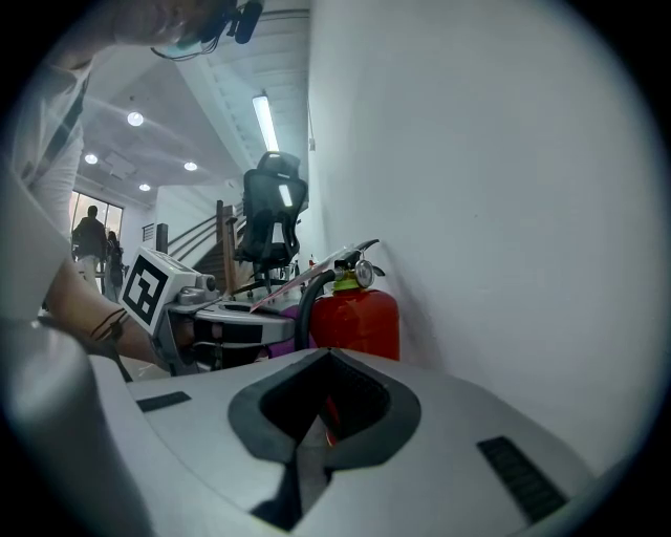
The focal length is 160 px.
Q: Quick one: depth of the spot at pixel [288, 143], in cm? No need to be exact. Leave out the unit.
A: 234
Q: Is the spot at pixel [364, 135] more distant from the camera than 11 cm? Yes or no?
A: yes
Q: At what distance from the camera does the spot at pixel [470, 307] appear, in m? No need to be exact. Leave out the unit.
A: 0.12
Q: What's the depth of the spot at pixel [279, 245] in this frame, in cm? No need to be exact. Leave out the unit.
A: 118
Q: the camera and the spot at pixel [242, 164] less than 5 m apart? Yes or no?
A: yes
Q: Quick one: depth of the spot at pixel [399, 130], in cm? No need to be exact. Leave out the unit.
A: 16
